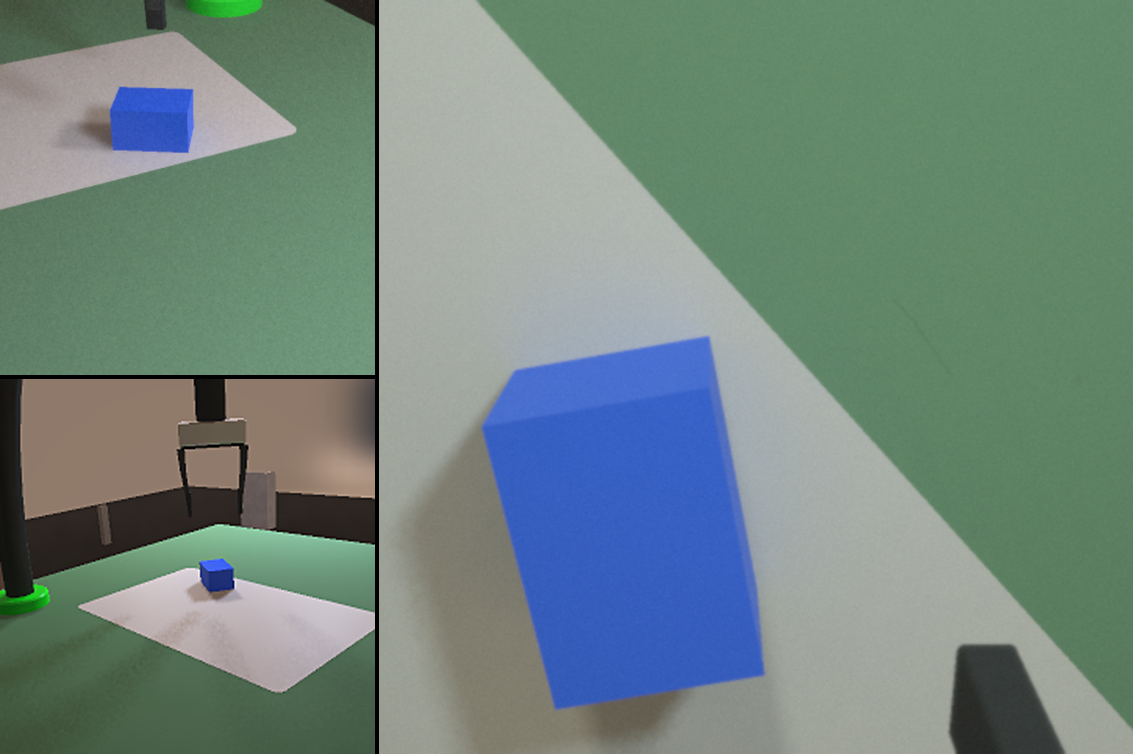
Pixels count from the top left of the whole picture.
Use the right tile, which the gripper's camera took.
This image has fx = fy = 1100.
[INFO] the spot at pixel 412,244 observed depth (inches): 9.0
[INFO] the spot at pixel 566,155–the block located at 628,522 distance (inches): 3.0
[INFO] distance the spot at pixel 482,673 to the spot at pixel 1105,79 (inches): 7.6
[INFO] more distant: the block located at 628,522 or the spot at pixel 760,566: spot at pixel 760,566
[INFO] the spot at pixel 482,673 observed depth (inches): 10.2
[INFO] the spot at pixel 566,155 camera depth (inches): 8.9
